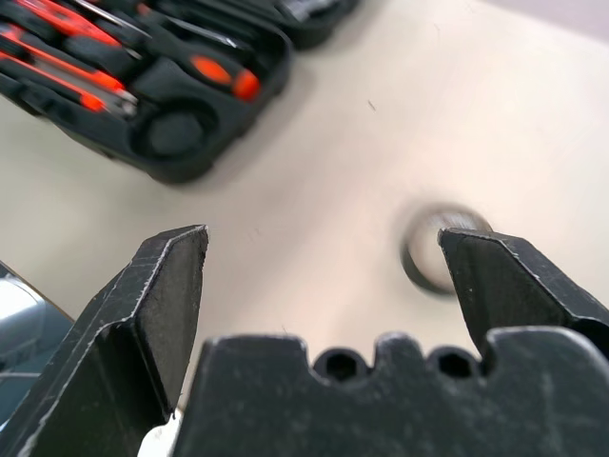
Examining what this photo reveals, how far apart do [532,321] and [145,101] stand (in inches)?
10.49

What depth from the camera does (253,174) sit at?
0.834 feet

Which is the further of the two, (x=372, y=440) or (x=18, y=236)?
(x=18, y=236)

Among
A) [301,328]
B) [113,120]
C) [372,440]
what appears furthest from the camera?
[113,120]

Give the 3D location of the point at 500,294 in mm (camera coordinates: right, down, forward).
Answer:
(41, 14, 79)

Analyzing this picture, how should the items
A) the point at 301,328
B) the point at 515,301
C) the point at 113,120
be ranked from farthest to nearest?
1. the point at 113,120
2. the point at 301,328
3. the point at 515,301

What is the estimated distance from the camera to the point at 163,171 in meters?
0.230

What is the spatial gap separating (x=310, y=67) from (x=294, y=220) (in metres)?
0.136

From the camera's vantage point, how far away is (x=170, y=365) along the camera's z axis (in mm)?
71

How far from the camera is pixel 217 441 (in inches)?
1.60

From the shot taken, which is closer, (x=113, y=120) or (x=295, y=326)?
(x=295, y=326)

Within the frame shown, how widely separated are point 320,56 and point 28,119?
0.227m

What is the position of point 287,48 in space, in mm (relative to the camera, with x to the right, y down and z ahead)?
(-11, -126, 269)

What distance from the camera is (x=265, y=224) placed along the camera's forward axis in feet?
0.778

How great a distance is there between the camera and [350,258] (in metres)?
0.228

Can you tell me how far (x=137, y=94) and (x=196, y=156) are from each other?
8.1 centimetres

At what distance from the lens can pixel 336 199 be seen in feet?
0.807

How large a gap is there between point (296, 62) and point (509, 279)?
27.0cm

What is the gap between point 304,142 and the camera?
266 mm

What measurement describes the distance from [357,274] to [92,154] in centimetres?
19.9

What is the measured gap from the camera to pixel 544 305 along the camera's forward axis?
2.58 inches

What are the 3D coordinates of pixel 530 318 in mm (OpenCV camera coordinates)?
(42, 17, 69)

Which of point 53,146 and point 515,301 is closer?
point 515,301
